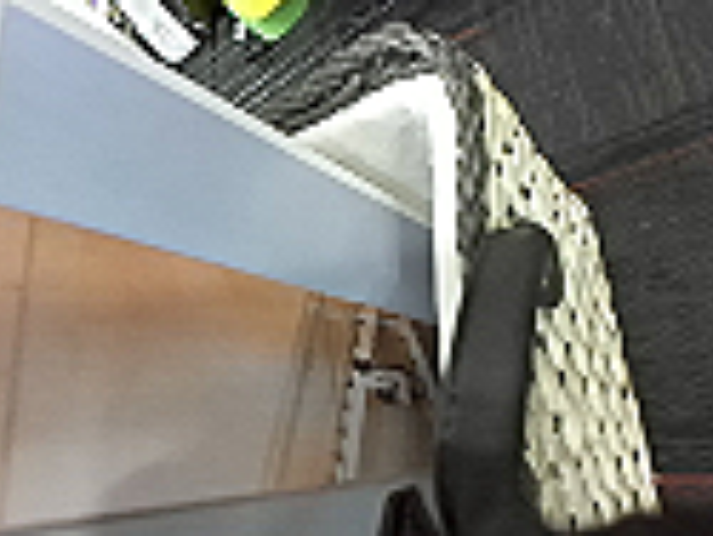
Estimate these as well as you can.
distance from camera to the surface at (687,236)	51.2 centimeters
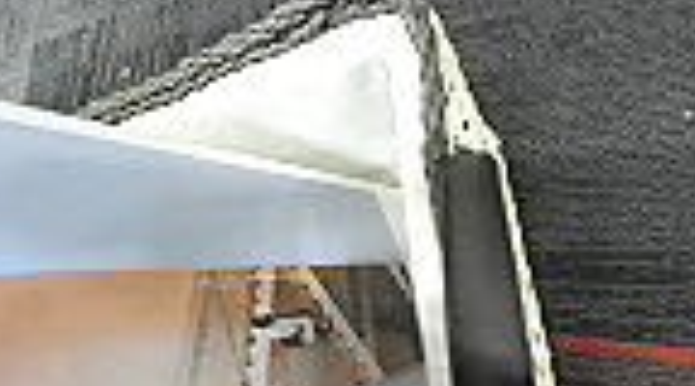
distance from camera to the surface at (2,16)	77.8 centimeters
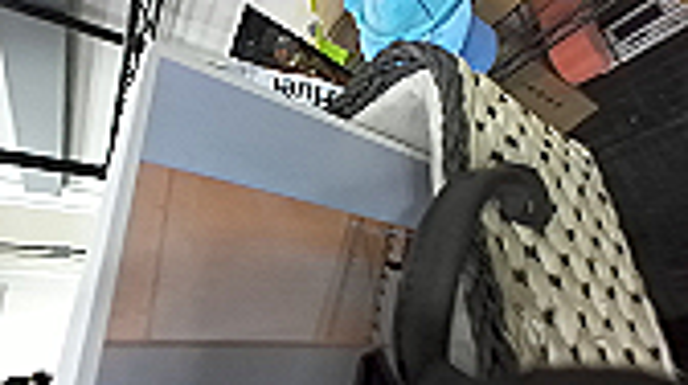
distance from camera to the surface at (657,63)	74.2 centimeters
